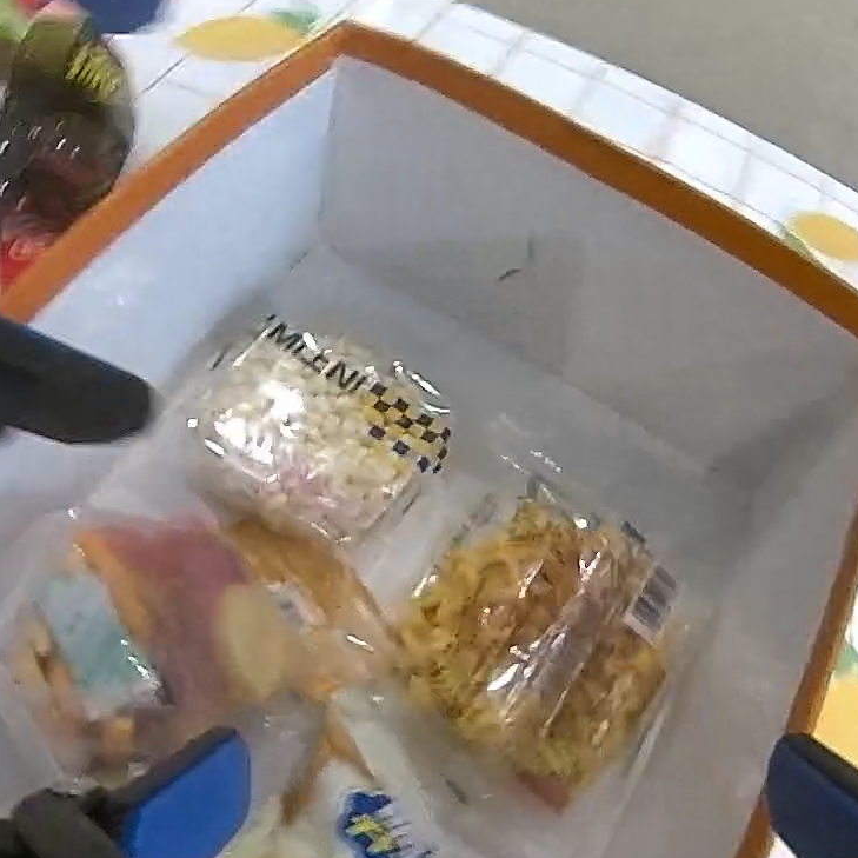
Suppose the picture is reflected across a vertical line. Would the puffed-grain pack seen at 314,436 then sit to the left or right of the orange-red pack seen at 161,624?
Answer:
left
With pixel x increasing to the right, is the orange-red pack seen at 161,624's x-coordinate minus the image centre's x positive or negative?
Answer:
negative
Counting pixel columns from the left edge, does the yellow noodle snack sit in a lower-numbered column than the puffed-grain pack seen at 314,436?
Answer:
no
